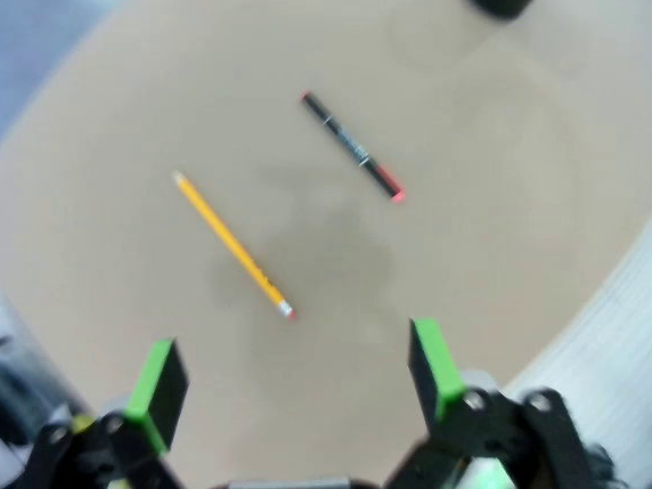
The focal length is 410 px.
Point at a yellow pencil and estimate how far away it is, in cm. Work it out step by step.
Position in the image: (181, 181)
Edges: (174, 172), (293, 318)
Size in pixels = √((293 − 174)² + (318 − 172)²) = 188 px
True size ≈ 18.5 cm
Distance from the camera = focal length × true size / size in pixels = 410 × 18.5 / 188 = 40.3 cm
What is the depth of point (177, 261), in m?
0.405
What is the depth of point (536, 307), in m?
0.371
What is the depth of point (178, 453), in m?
0.416
